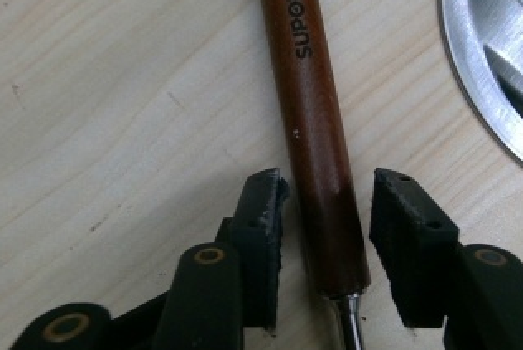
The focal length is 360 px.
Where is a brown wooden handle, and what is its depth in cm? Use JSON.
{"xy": [321, 135], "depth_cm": 10.8}
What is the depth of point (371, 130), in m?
0.12
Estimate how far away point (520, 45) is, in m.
0.12
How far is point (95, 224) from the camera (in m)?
0.11
